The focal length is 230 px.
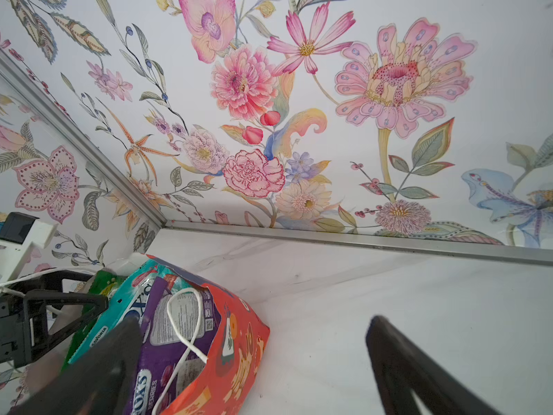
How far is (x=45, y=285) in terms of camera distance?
0.953 feet

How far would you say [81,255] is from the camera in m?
0.59

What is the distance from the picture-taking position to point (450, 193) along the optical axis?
1.380ft

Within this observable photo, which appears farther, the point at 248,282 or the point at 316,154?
the point at 248,282

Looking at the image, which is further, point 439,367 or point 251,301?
point 251,301

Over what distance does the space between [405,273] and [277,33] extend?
16.74 inches

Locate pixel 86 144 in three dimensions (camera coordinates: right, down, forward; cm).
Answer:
(-51.6, -16.0, 57.0)

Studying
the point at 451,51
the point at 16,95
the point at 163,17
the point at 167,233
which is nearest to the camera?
the point at 451,51

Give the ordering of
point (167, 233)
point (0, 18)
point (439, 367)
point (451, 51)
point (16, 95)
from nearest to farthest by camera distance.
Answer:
point (439, 367) → point (451, 51) → point (0, 18) → point (16, 95) → point (167, 233)

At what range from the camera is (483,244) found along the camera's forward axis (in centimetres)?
45.6

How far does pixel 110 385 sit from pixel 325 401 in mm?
389

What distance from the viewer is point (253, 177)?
521mm

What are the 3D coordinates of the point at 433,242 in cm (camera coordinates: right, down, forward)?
(29.5, 6.1, 48.0)

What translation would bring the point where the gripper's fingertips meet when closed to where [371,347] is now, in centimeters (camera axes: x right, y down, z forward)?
(4.9, 0.6, 0.4)

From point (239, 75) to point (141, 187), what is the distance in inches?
20.35

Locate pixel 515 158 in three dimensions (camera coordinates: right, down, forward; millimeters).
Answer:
(323, -64, 353)

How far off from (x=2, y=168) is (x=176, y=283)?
0.54 m

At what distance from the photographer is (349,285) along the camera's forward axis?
46.6 centimetres

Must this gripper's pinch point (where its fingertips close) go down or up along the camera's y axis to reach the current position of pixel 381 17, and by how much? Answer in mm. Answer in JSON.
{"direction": "up", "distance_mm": 246}

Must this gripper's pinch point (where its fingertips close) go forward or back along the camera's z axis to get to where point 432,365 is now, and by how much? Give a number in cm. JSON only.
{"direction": "back", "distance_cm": 2.2}

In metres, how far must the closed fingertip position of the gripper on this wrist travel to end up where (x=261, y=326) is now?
0.34

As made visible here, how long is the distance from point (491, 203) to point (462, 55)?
24.6 centimetres

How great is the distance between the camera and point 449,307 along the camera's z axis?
40.1 centimetres

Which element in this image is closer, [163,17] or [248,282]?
[163,17]

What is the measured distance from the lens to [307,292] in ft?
1.58

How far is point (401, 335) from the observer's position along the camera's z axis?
85 millimetres

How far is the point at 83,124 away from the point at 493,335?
885mm
